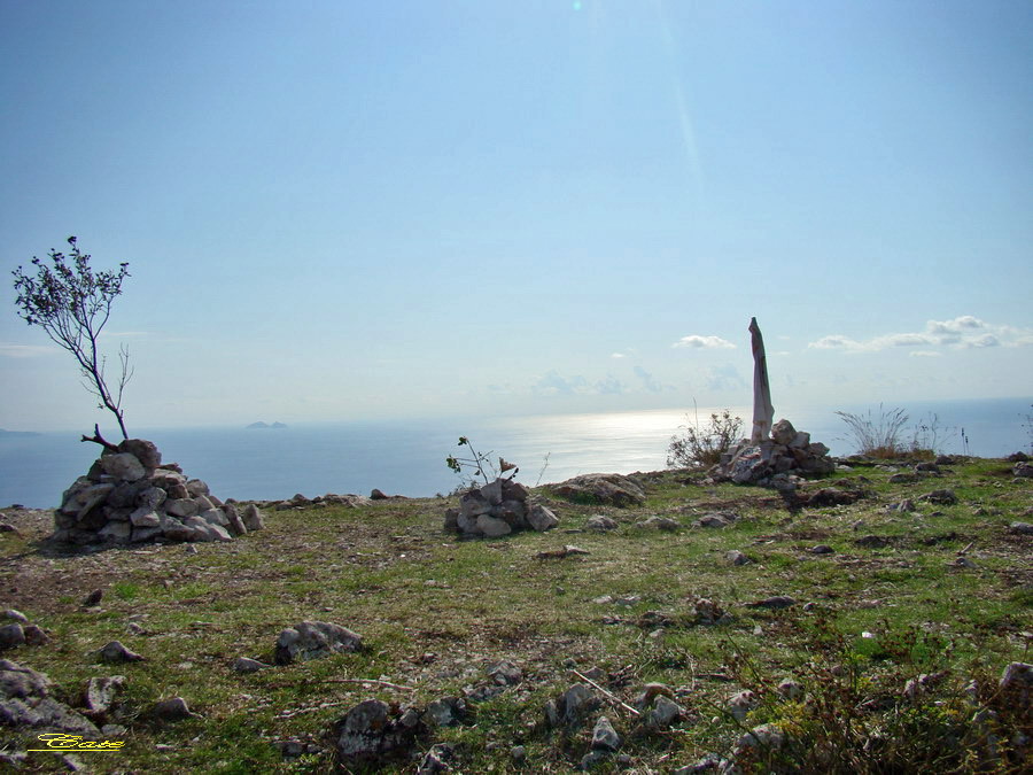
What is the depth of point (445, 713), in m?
4.652
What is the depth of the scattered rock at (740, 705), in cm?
426.2
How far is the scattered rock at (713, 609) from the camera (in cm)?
635.2
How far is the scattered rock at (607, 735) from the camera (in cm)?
410.5
